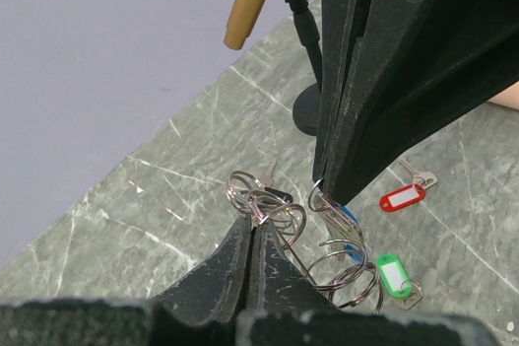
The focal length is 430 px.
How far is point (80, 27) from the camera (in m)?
0.58
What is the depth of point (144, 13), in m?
0.63
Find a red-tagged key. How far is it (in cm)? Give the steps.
Pixel: (407, 195)
Endpoints: (380, 206), (424, 189)
Size in the image = √((424 - 380)² + (206 - 189)²) = 47 px
Physical size ≈ 5.0 cm
Distance from the camera = focal length · physical size / size in the image = 430 · 5.0 / 47 = 45.7 cm
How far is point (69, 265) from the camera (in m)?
0.56
